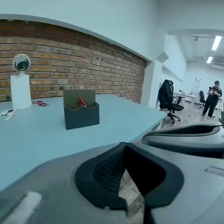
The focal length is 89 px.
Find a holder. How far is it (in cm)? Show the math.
Pixel: (81, 111)
Opposite edges: (63, 109), (99, 106)
Size in pixels = √((99 - 63)² + (109 - 106)²) = 36 px
Real size ≈ 15.1 cm
Depth = focal length · real size / size in pixels = 89 · 15.1 / 36 = 37.3 cm
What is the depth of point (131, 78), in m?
1.473
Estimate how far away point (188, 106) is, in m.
4.411
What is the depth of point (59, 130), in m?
0.313
